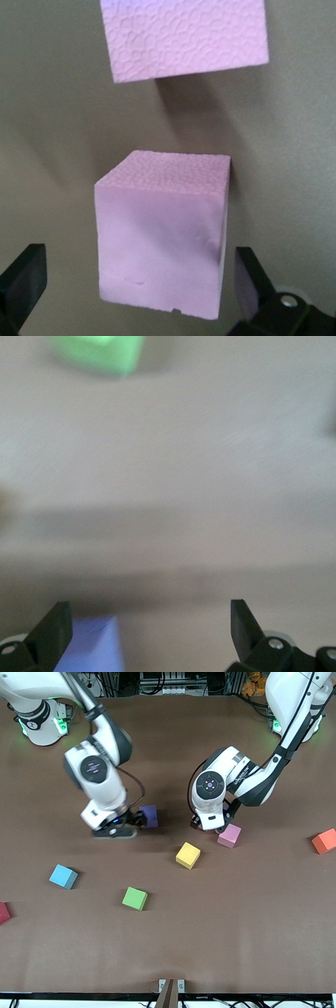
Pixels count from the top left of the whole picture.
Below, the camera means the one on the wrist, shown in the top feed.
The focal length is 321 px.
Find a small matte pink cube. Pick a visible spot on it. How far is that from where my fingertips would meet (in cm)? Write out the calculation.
Where the fingertips would meet: at (141, 262), depth ≈ 16.4 cm
Small matte pink cube: at (164, 232), depth ≈ 14.1 cm
Forward = object depth − fingertip depth = 14.1 − 16.4 = -2.3 cm
Right of the fingertips ≈ 1.2 cm
Down from the fingertips ≈ -2.2 cm
Distance = √(forward² + right² + down²) = √((-2.3)² + 1.2² + (-2.2)²) = 3.4 cm
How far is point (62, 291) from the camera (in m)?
0.24
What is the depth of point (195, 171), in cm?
16.2
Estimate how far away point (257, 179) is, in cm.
18.7
